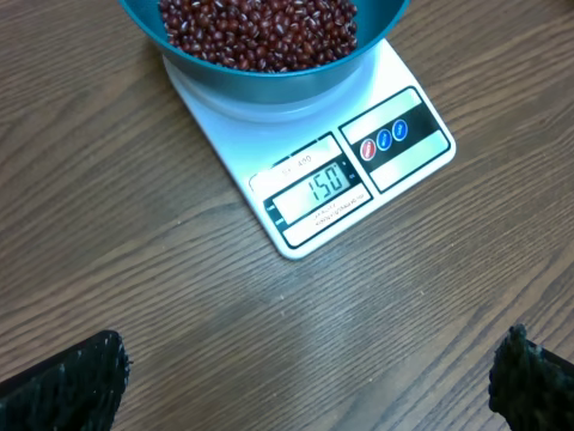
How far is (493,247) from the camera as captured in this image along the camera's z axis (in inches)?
10.85

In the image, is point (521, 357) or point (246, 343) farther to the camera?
point (246, 343)

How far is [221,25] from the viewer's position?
9.48 inches

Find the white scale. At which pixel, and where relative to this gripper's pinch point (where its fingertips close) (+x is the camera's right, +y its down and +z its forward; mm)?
[405,149], offset (79, -82, 178)

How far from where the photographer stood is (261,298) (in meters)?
0.263

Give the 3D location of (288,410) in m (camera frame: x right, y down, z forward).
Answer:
(0.002, 0.124, 0.248)

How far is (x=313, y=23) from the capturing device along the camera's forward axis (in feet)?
0.818

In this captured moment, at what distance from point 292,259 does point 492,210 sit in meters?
0.157

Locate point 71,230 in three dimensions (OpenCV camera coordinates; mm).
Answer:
(-144, 10, 271)

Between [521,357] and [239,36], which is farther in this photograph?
[239,36]

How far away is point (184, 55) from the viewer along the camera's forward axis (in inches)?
7.35

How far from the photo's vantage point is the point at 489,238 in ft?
0.908

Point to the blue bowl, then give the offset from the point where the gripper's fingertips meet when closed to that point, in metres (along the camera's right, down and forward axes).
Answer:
[269,84], offset (-0.015, -0.100, 0.102)

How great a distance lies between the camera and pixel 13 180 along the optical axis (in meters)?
0.278

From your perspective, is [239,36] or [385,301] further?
[385,301]

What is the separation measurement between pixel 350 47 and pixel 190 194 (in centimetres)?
14.9

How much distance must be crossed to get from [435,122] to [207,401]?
0.807 feet

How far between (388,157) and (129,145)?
184mm

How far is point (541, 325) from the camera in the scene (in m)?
0.264
